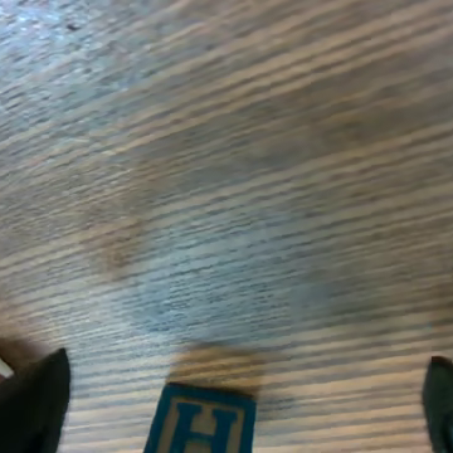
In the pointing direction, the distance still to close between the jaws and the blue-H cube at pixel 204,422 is 0.014m.
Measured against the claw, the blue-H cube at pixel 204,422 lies left.
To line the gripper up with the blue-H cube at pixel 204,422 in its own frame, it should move 0.012m to the left and 0.033m down.
